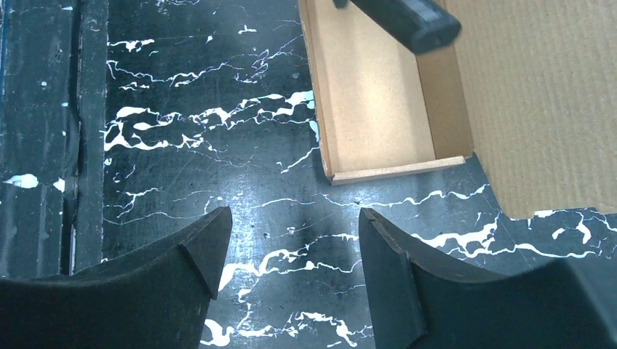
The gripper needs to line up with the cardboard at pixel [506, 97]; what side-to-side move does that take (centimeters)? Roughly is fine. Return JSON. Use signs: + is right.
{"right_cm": 13}
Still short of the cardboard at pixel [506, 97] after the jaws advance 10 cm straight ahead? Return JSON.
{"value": false}
